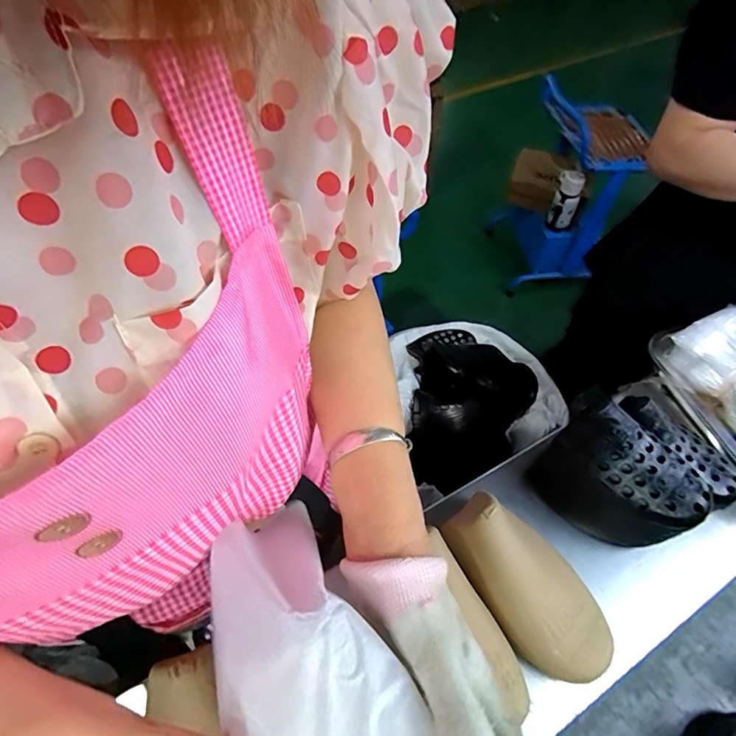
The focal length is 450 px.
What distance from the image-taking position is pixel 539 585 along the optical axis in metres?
0.43

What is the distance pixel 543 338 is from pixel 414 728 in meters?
1.51

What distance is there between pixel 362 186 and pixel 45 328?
5.83 inches

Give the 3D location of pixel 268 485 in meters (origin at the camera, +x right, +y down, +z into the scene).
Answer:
(-0.066, 0.077, 0.294)

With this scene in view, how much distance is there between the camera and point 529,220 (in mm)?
1597

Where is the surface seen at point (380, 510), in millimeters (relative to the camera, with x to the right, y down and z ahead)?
(8, 85, 268)

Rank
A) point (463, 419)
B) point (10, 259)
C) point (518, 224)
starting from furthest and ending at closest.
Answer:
point (518, 224)
point (463, 419)
point (10, 259)

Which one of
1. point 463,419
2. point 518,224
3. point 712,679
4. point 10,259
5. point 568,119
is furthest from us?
point 518,224

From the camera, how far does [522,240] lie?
5.408 ft

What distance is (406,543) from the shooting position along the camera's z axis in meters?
0.25

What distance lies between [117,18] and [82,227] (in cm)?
6.2

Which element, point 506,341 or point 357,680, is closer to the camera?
point 357,680

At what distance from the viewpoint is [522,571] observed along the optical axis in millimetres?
435

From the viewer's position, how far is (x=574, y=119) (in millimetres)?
1305

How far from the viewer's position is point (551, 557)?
18.04 inches

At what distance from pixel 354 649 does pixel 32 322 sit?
19.8 cm

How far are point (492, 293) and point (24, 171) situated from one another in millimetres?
1698

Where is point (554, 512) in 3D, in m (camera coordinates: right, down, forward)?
(0.226, 0.175, 0.543)

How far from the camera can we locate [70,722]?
0.21 meters

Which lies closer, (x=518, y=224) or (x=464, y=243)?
(x=518, y=224)

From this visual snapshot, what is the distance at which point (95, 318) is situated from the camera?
162 millimetres

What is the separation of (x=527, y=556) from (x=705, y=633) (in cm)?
24.0

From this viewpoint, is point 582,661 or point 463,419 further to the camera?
point 463,419
